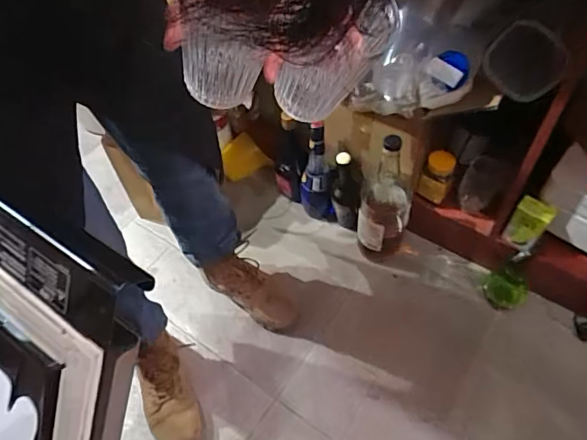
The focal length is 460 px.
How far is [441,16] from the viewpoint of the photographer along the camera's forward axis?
31.35 inches

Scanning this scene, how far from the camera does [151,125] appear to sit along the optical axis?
0.610 m

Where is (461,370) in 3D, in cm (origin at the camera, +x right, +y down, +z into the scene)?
(33.1, 29.6, 91.5)

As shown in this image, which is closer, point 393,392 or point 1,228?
point 1,228

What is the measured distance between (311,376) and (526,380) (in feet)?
1.375

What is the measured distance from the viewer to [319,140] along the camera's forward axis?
3.136 ft

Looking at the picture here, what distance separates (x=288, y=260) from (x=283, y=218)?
4.82 inches

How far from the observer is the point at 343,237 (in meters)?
1.095

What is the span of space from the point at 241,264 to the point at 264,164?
328mm

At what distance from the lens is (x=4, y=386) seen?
378 millimetres

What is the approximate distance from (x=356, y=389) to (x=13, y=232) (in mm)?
725

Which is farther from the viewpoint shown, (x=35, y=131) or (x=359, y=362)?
(x=359, y=362)

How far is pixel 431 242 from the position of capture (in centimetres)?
108.7

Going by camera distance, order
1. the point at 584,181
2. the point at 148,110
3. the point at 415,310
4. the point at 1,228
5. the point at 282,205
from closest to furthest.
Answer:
1. the point at 1,228
2. the point at 148,110
3. the point at 584,181
4. the point at 415,310
5. the point at 282,205

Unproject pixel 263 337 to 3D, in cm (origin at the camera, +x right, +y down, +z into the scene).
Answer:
(-6.3, 24.7, 97.2)

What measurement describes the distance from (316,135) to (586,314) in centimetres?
63.6

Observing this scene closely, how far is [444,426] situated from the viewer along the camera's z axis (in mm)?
855

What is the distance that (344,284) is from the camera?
103.5 centimetres

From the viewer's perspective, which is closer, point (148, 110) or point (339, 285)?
point (148, 110)

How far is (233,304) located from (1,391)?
2.093ft

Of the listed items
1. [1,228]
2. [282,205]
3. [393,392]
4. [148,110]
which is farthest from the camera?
[282,205]

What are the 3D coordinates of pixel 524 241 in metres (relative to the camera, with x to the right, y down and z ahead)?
(0.446, 0.041, 0.896)

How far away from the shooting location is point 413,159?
0.888m
